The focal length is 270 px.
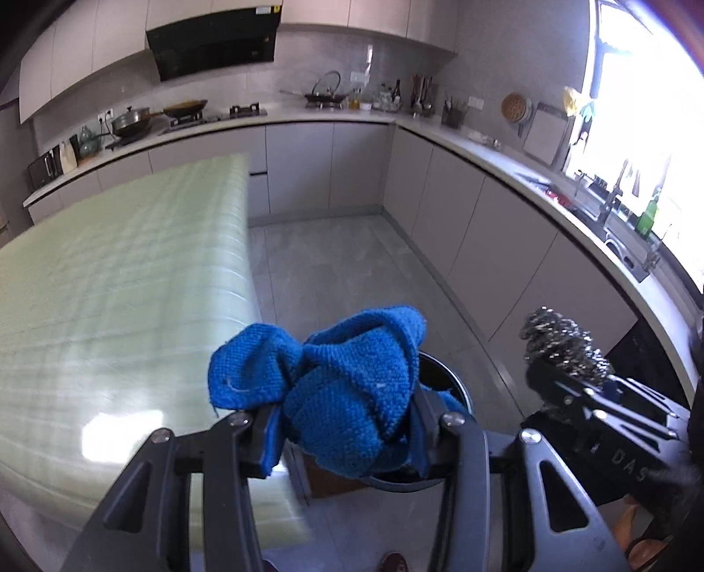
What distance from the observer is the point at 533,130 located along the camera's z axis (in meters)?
1.066

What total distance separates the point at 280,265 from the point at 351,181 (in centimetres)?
81.8

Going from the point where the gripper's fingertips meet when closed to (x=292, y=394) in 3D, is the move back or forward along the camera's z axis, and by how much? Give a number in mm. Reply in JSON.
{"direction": "back", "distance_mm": 38}

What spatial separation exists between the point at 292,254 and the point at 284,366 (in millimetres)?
1649

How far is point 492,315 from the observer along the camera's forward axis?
46.93 inches

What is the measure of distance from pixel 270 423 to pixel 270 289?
144.5 cm

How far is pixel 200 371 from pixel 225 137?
1636 millimetres

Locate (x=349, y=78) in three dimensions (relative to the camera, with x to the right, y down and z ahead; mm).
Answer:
(49, -1781, 1626)

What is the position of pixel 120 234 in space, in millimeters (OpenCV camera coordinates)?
(-377, -111, 330)

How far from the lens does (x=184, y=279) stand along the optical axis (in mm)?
268

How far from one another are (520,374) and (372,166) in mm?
1638

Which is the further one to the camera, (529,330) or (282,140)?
(282,140)

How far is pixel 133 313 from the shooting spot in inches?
8.96

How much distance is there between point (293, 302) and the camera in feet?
4.650

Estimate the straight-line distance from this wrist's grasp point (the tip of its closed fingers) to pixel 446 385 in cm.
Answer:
41.8

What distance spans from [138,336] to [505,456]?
294 mm

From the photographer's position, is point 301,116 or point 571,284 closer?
point 571,284

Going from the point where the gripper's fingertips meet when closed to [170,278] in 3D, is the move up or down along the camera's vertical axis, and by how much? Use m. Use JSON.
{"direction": "up", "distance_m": 0.059}

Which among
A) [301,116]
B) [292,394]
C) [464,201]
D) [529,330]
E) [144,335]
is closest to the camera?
[292,394]

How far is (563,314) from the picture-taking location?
78.3 centimetres

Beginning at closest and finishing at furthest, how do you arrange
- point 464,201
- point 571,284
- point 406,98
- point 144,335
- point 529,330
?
1. point 529,330
2. point 144,335
3. point 571,284
4. point 464,201
5. point 406,98

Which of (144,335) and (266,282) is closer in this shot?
(144,335)

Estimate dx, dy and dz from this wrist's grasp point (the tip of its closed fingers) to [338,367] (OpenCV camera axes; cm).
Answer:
(-0.2, -1.1, -3.9)

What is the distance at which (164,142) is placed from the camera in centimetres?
117.5

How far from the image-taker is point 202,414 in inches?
6.78

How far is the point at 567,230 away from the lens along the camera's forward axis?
2.260ft

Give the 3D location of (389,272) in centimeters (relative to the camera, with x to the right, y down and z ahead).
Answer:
(28.2, -16.8, 164.5)
